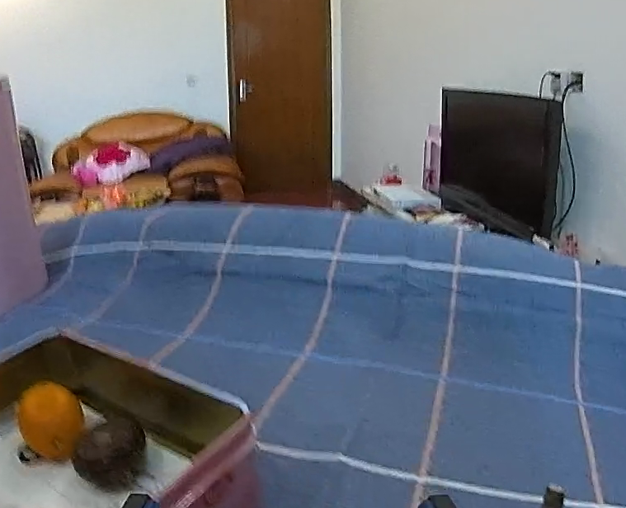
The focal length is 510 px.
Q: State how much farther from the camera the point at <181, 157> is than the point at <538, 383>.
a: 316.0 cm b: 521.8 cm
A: a
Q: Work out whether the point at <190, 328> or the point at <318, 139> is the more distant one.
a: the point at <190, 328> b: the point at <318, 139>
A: b
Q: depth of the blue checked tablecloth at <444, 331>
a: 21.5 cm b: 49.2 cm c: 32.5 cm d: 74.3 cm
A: c
